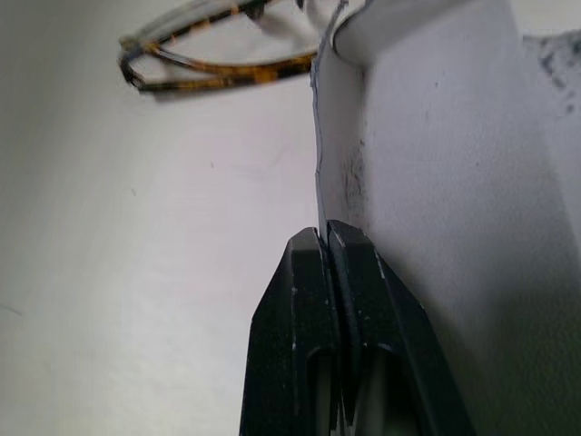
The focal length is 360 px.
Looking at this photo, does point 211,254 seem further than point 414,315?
Yes

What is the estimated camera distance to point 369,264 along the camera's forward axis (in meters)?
0.07

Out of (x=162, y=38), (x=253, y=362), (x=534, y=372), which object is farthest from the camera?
(x=162, y=38)

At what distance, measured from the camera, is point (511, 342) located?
0.08m

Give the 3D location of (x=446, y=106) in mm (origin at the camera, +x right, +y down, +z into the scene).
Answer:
(52, -36, 116)

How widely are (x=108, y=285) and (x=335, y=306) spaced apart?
0.283ft

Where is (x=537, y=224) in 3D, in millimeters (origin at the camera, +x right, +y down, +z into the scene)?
(66, 2, 94)

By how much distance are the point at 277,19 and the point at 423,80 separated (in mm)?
73

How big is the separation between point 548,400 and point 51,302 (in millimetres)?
142

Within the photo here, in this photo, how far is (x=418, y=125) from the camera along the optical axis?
0.386 feet

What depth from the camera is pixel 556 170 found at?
98 millimetres

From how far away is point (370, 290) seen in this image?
67 millimetres

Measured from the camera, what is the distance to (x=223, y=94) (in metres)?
0.14

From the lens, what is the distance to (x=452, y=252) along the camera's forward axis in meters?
0.10

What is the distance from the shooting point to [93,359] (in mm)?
111

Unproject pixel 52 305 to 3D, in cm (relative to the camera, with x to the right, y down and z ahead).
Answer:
(-7.8, 2.9, 11.7)

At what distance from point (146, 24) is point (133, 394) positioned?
14.7cm

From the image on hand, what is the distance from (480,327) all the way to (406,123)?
6.8cm

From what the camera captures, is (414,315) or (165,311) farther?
(165,311)

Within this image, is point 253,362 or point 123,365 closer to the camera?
point 253,362

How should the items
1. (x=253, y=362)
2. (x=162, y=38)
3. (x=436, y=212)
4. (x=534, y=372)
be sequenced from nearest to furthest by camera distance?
(x=253, y=362) → (x=534, y=372) → (x=436, y=212) → (x=162, y=38)

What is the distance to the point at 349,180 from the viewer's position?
11.5 cm
